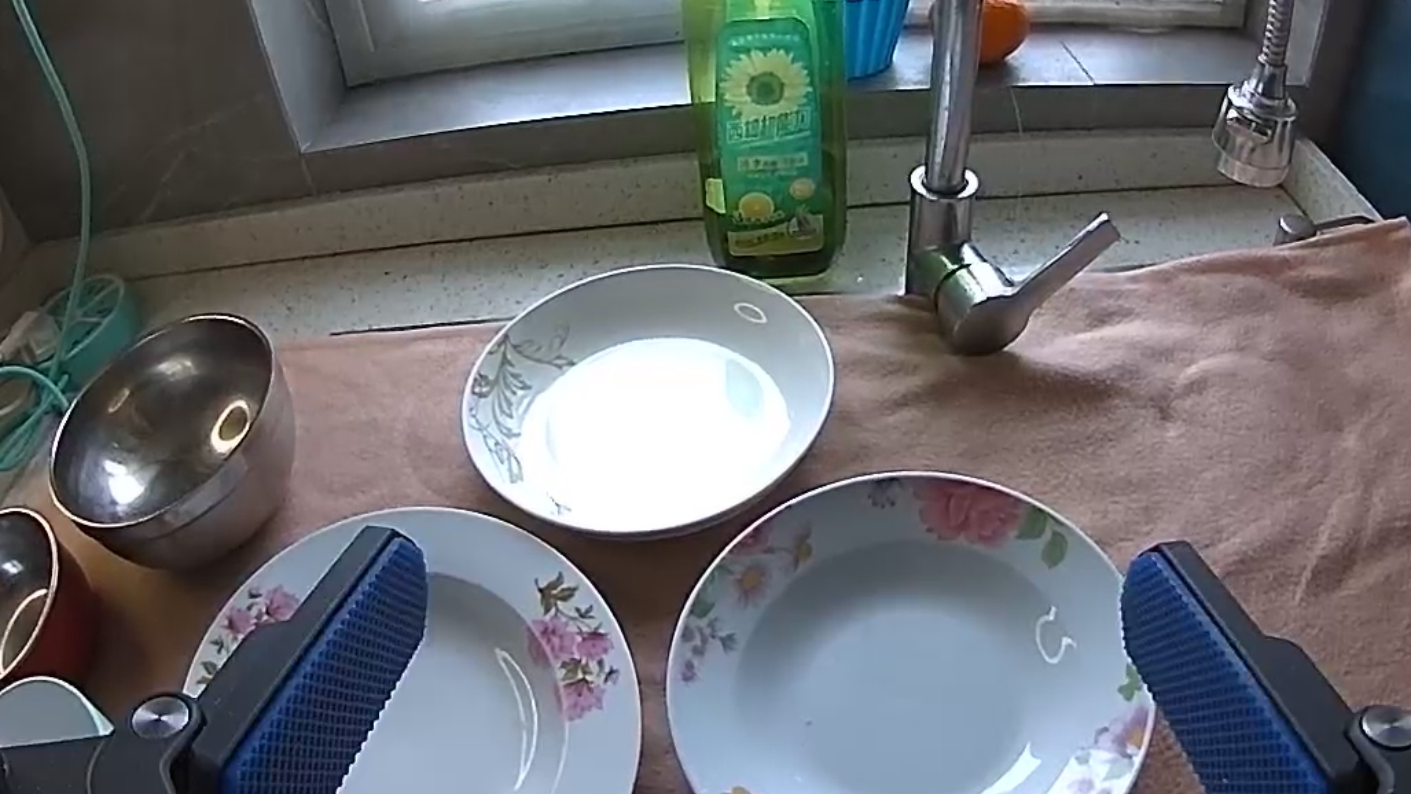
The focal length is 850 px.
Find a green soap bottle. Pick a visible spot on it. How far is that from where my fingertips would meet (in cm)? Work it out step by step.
Where the fingertips would meet: at (775, 532), depth ≈ 12.9 cm
Green soap bottle: at (765, 106), depth ≈ 46.8 cm
Forward = object depth − fingertip depth = 46.8 − 12.9 = 33.9 cm
Right of the fingertips ≈ -0.3 cm
Down from the fingertips ≈ -14.5 cm
Straight-line distance = √(forward² + right² + down²) = √(33.9² + (-0.3)² + (-14.5)²) = 36.9 cm
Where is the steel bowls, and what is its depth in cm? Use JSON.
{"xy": [175, 443], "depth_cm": 36.3}
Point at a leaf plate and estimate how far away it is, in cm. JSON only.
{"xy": [649, 401], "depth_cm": 42.8}
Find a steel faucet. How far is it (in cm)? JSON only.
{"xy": [955, 92], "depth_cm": 40.5}
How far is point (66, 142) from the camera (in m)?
0.52
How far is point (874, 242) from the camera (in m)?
0.58
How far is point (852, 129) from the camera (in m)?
0.59
